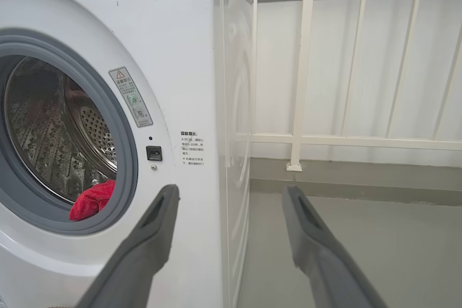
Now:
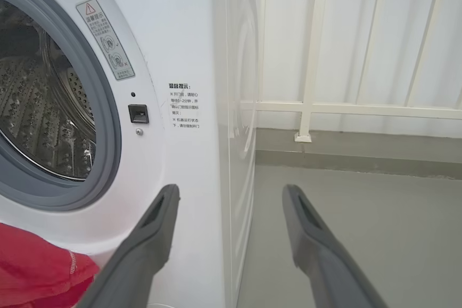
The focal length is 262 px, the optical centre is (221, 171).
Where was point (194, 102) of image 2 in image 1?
[200, 145]
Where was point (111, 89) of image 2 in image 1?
[132, 133]
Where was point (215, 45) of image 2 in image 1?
[216, 103]
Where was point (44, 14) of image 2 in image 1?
[83, 76]
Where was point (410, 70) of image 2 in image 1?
[389, 105]
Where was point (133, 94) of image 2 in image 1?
[150, 137]
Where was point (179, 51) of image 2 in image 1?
[189, 108]
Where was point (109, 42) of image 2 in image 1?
[134, 99]
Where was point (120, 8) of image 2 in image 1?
[145, 76]
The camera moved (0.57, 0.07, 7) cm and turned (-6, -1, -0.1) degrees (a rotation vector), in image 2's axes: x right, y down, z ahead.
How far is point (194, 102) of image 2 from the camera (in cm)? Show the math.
Match in image 1: (200, 145)
Lens distortion: small
Corrected for the turn = (200, 145) rotated by (6, 1, 0.1) degrees = (204, 117)
Parallax in y = 117 - 102 = 15 px
Pixels from centre = 117 - 171 = -54 px
Depth = (focal length * move down - pixels from centre * move ahead) / parallax = (262 * 0.07 - (-54) * 7) / 15 = (18.34 - (-378)) / 15 = 396.34 / 15 = 26.4 cm
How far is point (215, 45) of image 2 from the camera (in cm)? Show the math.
Match in image 1: (216, 103)
Lens distortion: small
Corrected for the turn = (216, 103) rotated by (6, 1, 0.1) degrees = (221, 73)
Parallax in y = 73 - 45 = 28 px
Pixels from centre = 73 - 171 = -98 px
Depth = (focal length * move down - pixels from centre * move ahead) / parallax = (262 * 0.07 - (-98) * 7) / 28 = (18.34 - (-686)) / 28 = 704.34 / 28 = 25.2 cm
